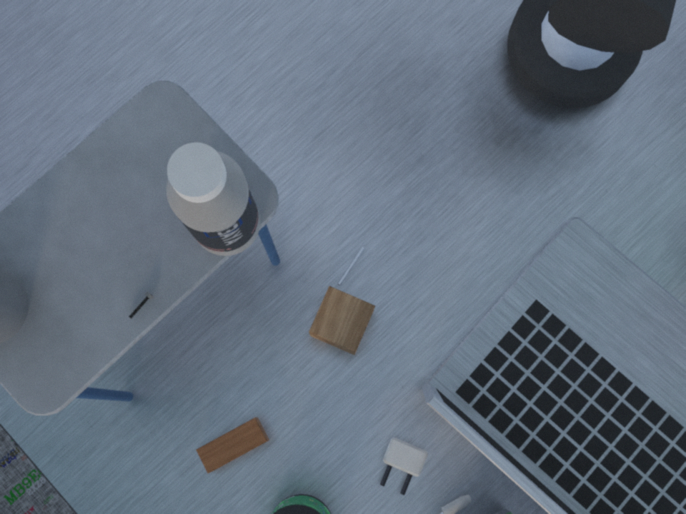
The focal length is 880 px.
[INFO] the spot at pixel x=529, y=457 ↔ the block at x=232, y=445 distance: 10.1 in
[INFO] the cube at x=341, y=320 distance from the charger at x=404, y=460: 5.3 in
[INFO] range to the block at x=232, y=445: 29.5 in
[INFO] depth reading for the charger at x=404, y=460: 29.8 in
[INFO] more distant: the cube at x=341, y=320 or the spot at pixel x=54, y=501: the spot at pixel x=54, y=501
